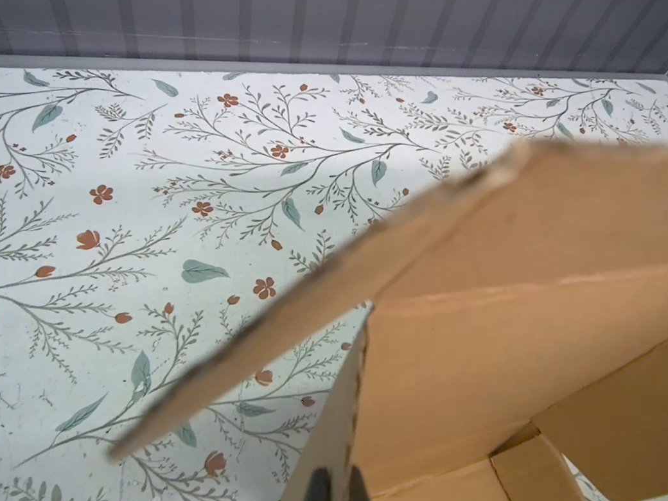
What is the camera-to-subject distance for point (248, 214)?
0.340m

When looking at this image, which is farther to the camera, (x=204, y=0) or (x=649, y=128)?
(x=649, y=128)

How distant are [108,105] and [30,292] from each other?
6.86 inches

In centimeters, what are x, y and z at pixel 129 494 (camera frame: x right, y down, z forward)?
(-10.7, 12.0, 22.7)

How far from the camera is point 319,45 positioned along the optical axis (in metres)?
0.484

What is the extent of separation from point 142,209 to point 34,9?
229 millimetres

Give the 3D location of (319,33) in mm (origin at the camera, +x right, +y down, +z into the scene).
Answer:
(-16, -223, 472)

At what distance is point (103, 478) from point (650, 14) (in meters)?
0.749

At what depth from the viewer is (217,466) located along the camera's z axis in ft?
0.794

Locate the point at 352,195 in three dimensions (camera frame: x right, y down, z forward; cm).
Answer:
(1.6, -4.4, 37.2)

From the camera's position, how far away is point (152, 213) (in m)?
0.323

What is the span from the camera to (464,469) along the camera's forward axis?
25.7 cm

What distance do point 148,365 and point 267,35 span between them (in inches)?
13.60

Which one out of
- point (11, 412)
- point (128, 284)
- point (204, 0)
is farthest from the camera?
point (204, 0)

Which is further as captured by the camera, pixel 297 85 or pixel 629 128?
pixel 629 128

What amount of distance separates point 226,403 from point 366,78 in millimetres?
350

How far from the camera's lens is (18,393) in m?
0.242

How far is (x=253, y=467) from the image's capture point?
246 mm

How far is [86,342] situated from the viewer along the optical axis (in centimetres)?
26.4

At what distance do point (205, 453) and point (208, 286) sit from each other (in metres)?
0.102

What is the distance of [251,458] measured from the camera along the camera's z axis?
0.248 meters

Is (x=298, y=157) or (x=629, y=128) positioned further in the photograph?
(x=629, y=128)

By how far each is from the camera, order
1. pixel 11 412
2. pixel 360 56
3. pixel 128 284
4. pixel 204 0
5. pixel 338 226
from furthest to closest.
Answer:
pixel 360 56 > pixel 204 0 > pixel 338 226 > pixel 128 284 > pixel 11 412
